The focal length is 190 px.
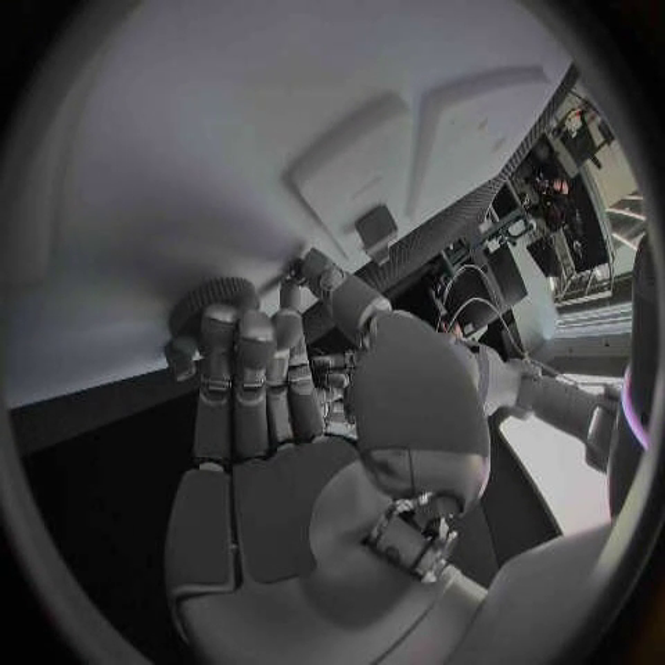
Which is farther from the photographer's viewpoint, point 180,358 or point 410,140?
point 180,358

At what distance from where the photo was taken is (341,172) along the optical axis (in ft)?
0.22

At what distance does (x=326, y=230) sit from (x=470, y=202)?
26.4cm

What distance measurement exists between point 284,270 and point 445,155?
0.12 m

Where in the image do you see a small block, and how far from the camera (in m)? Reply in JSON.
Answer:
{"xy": [376, 229], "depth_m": 0.099}

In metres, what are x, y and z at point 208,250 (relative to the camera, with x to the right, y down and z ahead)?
(-0.050, -0.028, 0.066)

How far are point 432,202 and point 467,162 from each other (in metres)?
0.05

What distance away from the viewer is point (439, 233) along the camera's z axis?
28.9cm

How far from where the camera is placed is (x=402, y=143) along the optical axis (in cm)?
6.6

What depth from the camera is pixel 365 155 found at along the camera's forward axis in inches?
2.53

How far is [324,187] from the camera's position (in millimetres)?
70

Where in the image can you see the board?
(166, 139)

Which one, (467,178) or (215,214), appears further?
(467,178)

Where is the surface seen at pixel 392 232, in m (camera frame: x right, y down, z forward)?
(0.037, -0.045, 0.096)

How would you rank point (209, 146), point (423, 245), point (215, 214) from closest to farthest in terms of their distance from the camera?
point (209, 146) < point (215, 214) < point (423, 245)

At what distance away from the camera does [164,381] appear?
15.8 cm

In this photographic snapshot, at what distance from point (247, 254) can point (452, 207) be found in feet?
0.83

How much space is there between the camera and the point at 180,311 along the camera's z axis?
7.8 centimetres

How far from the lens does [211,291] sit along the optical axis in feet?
0.27
